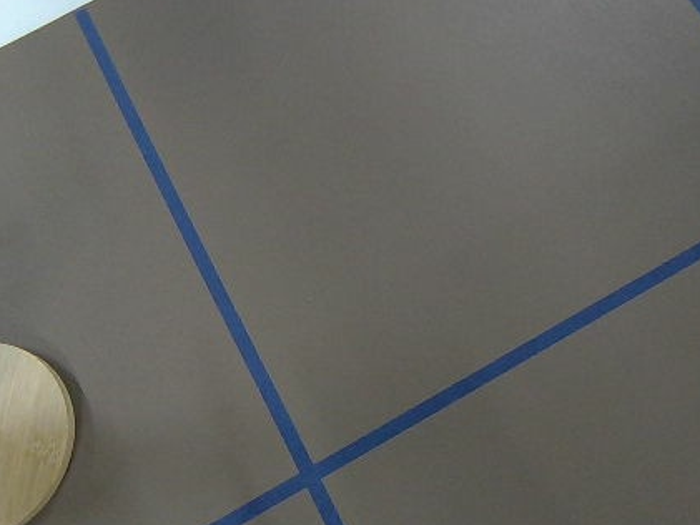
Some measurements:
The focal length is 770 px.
Camera-wise, the spot at column 624, row 318 or the spot at column 59, row 49, which is closer? Answer: The spot at column 624, row 318
the depth at the spot at column 280, row 19? Answer: 586 mm
depth from camera for the spot at column 172, row 95 Answer: 579 mm
What depth does the camera see the spot at column 57, row 367 at? Answer: 529 mm
Straight-line distance, the spot at column 624, row 318 to the spot at column 246, row 467? Answer: 258 mm
What distance separates the spot at column 246, row 467 from the camera? Answer: 492 mm
How far does the camera sit from the spot at column 108, row 12? Answer: 610 mm
